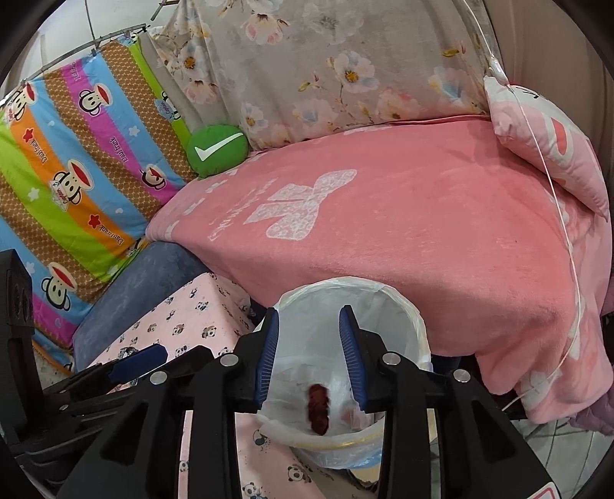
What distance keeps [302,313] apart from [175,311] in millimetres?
320

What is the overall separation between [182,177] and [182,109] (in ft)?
1.33

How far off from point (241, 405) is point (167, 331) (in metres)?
0.49

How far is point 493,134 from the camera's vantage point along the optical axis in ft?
1.46

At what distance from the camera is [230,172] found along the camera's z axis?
3.315 ft

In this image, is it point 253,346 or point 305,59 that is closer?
point 253,346

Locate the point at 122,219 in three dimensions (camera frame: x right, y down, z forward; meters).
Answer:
(-0.874, -0.183, 0.857)

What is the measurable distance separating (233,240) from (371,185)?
33.0 cm

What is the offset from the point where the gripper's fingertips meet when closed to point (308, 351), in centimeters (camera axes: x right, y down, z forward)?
(-0.1, 13.7, 29.3)

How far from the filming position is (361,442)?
7.27 inches

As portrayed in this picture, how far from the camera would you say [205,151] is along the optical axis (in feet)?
3.58

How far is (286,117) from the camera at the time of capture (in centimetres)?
93.2

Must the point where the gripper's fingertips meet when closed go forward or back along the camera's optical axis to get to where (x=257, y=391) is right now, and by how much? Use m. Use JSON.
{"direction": "back", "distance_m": 0.058}

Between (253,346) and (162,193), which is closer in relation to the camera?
(253,346)

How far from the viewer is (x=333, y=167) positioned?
0.62m

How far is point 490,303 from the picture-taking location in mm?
229

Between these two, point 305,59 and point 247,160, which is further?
point 247,160

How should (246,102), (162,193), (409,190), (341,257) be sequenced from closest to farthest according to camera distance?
(341,257)
(409,190)
(246,102)
(162,193)

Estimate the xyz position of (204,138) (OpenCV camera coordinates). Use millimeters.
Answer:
(-560, -648, 1084)

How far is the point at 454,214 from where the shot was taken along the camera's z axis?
0.33 metres

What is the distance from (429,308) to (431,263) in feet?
0.21

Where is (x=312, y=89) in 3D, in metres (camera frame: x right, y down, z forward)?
(0.018, -0.656, 0.754)

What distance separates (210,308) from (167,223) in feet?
2.06

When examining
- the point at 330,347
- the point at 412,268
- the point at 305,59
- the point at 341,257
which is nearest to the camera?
the point at 412,268

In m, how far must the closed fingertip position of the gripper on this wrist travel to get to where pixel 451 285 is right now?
0.22

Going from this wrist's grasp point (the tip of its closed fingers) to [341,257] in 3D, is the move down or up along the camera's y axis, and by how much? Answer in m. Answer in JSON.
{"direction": "up", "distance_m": 0.039}

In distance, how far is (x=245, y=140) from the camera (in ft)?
3.74
